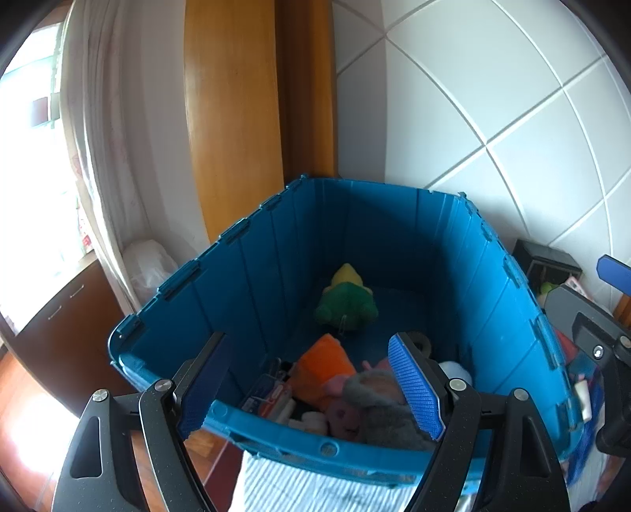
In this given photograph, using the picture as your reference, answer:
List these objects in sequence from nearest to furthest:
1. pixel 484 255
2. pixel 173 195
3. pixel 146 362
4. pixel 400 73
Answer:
1. pixel 146 362
2. pixel 484 255
3. pixel 400 73
4. pixel 173 195

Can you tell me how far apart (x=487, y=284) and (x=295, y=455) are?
33.5 cm

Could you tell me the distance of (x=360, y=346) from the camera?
50.5cm

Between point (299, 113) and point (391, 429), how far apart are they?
25.91 inches

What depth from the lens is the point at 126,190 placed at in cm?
90.9

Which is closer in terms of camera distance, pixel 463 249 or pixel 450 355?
pixel 450 355

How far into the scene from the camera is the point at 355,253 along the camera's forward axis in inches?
26.01

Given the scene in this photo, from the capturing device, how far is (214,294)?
28.7 centimetres

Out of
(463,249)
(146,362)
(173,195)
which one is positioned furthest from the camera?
(173,195)

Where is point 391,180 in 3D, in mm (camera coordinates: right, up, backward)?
(236, 258, -652)

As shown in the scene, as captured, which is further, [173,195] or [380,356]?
[173,195]

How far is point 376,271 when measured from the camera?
666 mm

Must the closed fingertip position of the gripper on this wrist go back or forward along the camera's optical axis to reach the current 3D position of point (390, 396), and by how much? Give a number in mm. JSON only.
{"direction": "forward", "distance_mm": 101}

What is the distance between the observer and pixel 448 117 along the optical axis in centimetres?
49.2

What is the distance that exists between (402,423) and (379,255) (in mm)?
489

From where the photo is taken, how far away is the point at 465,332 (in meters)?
0.338

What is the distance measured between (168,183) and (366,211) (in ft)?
2.975

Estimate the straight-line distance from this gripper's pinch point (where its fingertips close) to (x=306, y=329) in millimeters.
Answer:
435

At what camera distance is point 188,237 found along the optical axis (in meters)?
1.075

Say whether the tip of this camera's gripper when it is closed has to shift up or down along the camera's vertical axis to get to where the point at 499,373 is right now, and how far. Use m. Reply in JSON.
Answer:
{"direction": "down", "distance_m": 0.087}

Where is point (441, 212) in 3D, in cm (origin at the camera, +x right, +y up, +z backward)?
(32.5, 14.0, -53.3)

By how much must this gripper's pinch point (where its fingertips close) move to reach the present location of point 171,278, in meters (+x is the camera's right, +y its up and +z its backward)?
(-0.150, 0.025, -0.102)

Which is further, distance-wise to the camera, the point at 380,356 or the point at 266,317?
the point at 380,356

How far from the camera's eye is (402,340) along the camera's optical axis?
0.106m

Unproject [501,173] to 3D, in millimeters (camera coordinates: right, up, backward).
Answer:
(561, 283, -513)

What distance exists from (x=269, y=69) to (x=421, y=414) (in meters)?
0.658

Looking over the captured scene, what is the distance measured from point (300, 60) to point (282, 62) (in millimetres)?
46
